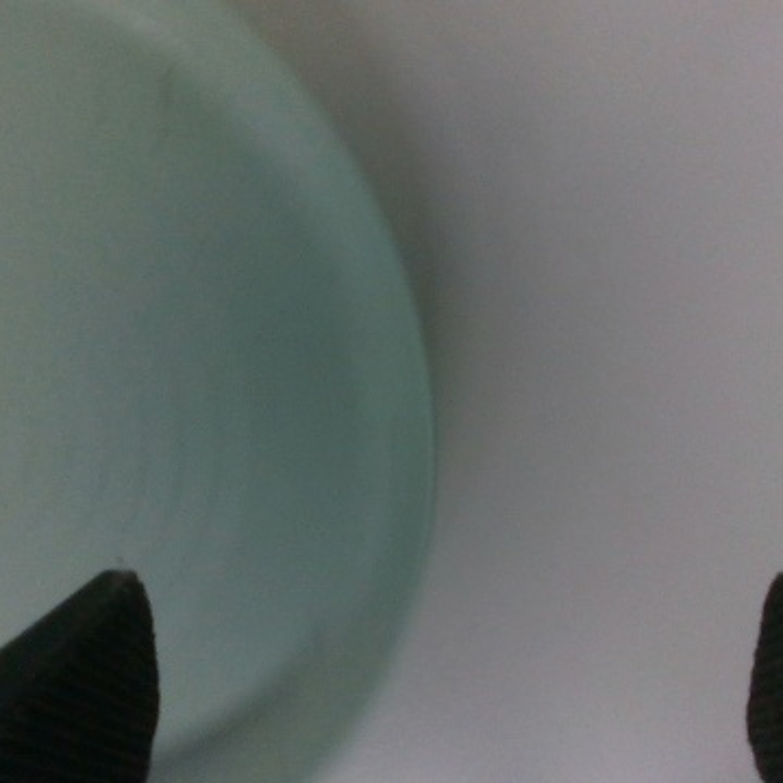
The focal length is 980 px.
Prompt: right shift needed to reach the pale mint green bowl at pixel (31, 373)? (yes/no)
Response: no

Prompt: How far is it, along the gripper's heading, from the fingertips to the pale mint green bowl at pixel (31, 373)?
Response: 7.8 cm

